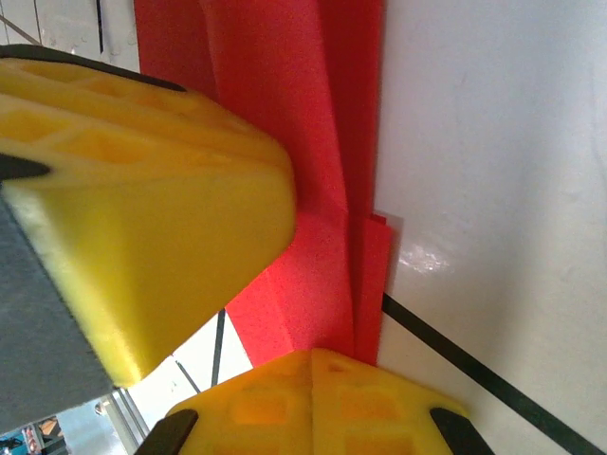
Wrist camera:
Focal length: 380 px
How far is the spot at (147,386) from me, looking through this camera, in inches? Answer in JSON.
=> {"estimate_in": 8.5}
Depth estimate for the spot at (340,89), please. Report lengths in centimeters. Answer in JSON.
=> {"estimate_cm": 6.6}
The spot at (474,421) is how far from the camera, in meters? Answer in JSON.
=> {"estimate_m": 0.065}
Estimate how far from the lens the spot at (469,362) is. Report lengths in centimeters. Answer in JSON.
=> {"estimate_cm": 6.4}
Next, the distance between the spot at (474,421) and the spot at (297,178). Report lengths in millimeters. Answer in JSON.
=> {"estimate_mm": 56}
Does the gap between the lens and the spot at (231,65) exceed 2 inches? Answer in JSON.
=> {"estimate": true}
